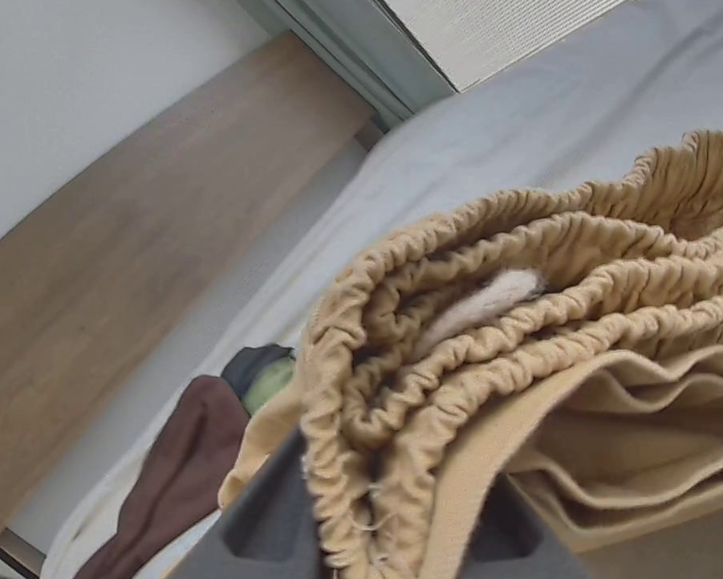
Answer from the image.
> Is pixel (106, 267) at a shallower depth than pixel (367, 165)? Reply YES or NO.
YES
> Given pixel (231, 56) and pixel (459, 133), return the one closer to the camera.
pixel (459, 133)
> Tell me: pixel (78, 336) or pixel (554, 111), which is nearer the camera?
pixel (554, 111)
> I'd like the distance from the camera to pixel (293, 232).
42.0 in
